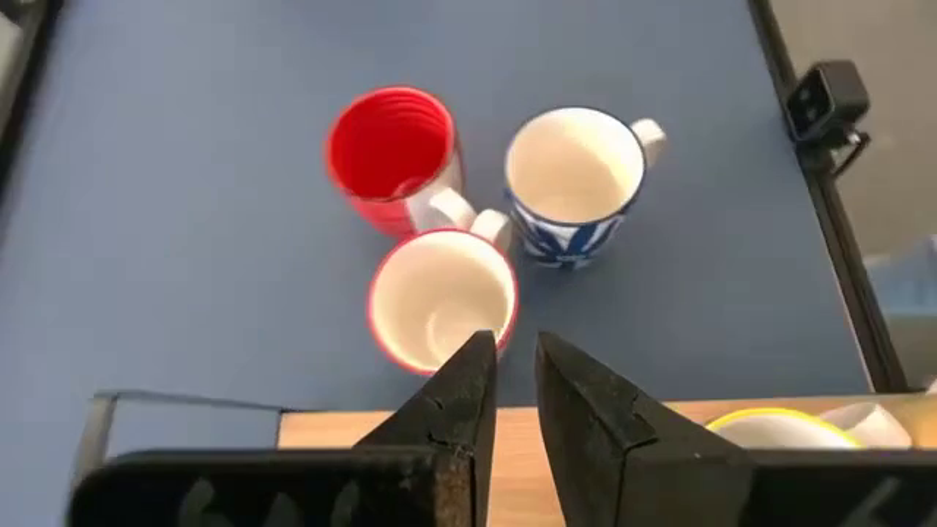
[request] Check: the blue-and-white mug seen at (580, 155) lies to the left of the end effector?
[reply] No
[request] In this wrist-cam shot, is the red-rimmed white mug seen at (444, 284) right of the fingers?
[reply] No
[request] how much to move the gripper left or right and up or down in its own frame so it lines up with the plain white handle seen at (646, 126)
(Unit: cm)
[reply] It's 10.2 cm right and 3.7 cm up.
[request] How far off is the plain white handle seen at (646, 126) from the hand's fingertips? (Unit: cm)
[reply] About 24.9 cm.
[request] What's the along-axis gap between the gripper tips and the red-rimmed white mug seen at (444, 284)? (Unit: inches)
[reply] 7.4 in along the approach axis.
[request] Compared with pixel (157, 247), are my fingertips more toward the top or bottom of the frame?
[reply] The fingertips are nearer the bottom of the frame than pixel (157, 247).
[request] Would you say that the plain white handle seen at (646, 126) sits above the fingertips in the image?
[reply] Yes.
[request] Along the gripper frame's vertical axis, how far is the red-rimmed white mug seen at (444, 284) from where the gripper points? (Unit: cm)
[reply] Move 6.0 cm down.
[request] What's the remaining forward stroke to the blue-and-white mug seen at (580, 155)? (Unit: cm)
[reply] Roughly 22.9 cm ahead of the tips.
